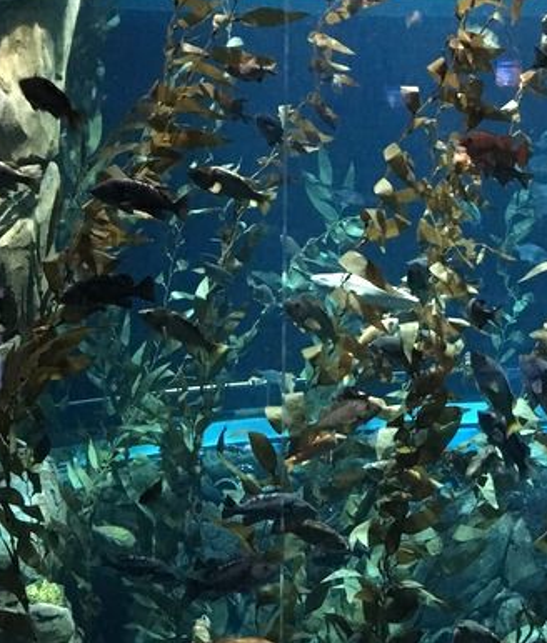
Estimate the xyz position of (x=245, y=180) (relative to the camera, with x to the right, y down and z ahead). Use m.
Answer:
(-0.14, -0.70, 5.49)

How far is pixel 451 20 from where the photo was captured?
2393cm

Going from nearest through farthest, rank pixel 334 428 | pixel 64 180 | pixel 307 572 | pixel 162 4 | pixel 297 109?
pixel 334 428 < pixel 307 572 < pixel 297 109 < pixel 64 180 < pixel 162 4

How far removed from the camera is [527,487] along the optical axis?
10.3 metres

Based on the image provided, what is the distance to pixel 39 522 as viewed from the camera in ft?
18.9

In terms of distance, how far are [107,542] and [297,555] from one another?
2867 mm

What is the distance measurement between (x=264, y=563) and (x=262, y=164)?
3.11m

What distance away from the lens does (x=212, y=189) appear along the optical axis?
5.43m

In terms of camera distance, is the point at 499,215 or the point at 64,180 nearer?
the point at 64,180

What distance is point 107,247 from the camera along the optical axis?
5.53m

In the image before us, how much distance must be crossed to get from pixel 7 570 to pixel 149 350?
466 cm

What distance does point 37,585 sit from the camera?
7.47 m

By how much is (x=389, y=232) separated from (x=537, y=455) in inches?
212

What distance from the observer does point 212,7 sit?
578cm

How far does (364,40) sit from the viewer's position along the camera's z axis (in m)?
23.9

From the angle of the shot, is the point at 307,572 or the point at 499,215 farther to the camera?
the point at 499,215

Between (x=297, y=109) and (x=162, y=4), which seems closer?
(x=297, y=109)

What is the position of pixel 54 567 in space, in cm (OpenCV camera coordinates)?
(-164, 184, 813)

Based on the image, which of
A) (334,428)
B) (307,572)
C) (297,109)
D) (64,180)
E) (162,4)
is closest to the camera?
(334,428)

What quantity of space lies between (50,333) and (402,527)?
1936mm

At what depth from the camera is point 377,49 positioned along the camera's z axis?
24100 millimetres

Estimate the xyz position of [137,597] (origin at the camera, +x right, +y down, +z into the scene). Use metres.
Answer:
(-0.98, 2.00, 7.84)

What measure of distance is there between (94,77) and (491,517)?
6331 mm
